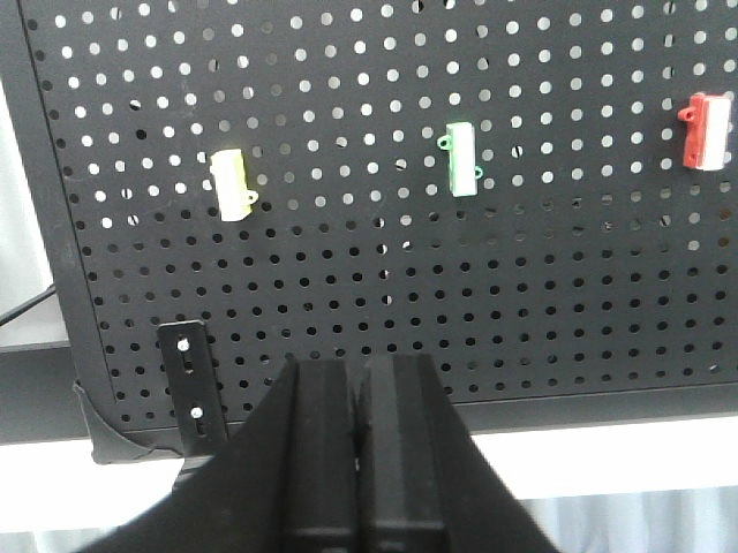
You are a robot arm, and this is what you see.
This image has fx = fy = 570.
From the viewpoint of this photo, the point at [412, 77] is 31.1cm away.
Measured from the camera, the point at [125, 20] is 31.2cm away.
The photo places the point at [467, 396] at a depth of 36.1cm.
